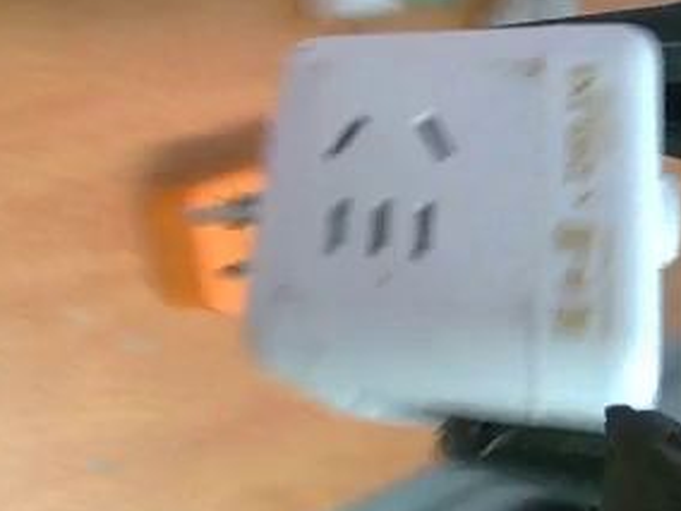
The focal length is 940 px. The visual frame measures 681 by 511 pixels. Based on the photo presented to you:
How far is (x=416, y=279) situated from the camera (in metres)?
0.135

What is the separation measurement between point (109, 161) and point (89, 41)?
0.046m

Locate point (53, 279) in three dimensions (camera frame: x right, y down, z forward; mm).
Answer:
(-101, 9, 326)

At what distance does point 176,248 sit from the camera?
13.67 inches

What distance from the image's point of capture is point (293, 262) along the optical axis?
5.56 inches

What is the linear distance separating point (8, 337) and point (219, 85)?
0.136 metres

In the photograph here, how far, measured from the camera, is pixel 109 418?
34.6cm

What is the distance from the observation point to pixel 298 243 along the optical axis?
142 millimetres

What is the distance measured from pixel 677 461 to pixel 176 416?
30.0 cm

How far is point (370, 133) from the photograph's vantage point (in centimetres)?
14.3

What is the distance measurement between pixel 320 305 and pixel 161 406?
240mm

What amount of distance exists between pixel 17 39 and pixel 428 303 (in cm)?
23.2

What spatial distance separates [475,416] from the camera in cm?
14.1

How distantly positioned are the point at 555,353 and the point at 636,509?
36mm

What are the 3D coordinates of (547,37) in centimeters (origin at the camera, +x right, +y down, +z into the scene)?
(3.0, -3.2, 14.0)

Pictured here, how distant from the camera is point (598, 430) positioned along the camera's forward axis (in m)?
0.141

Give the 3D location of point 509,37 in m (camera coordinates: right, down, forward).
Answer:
(0.025, -0.033, 0.142)

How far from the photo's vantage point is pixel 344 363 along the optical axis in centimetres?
13.8
